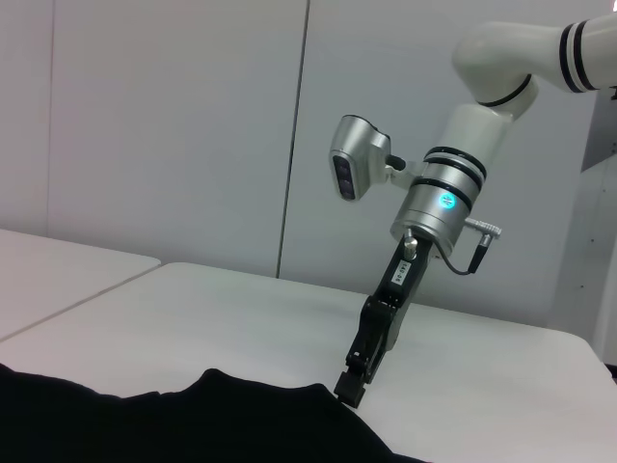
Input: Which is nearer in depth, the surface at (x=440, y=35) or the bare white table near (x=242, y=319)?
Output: The bare white table near (x=242, y=319).
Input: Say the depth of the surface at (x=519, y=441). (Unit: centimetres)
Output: 48.4 centimetres.
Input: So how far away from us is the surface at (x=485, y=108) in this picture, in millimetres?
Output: 536 millimetres.
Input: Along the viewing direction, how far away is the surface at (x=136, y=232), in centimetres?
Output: 93.7 centimetres.
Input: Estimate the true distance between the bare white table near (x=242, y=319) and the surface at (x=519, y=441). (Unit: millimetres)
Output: 327 millimetres.
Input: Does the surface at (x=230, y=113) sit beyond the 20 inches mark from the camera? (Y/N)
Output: Y.
